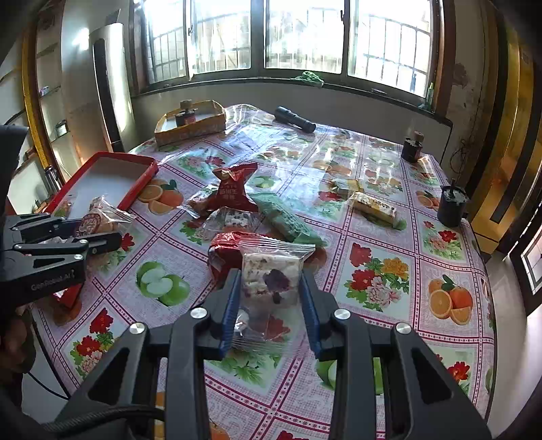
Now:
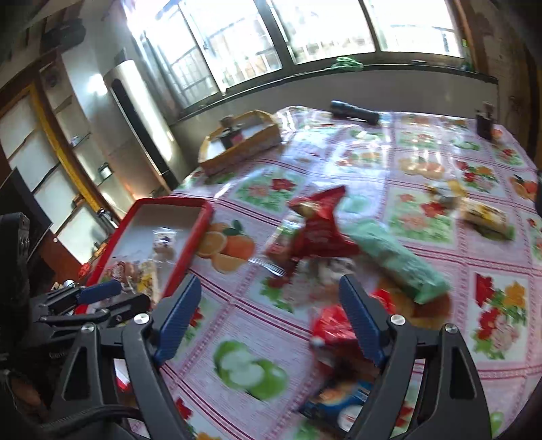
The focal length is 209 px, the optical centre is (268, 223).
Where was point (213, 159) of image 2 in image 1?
[166, 132]
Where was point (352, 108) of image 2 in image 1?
[293, 116]
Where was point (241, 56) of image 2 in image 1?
[219, 48]
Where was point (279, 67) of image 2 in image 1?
[249, 66]
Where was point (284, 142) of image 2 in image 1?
[226, 131]
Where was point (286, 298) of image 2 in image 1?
[198, 235]
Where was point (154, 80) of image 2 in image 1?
[133, 49]
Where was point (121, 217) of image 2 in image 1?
[65, 177]
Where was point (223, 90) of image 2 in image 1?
[190, 75]
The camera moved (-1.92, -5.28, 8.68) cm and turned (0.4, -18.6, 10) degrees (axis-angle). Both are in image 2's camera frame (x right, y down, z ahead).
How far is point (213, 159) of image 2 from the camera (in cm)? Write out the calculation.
In image 1: (166, 132)
Lens distortion: too large to triangulate
Depth by eye ≈ 39.9 cm
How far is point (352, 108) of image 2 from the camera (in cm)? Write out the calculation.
In image 1: (293, 116)
Lens distortion: too large to triangulate
Depth by eye ≈ 47.4 cm
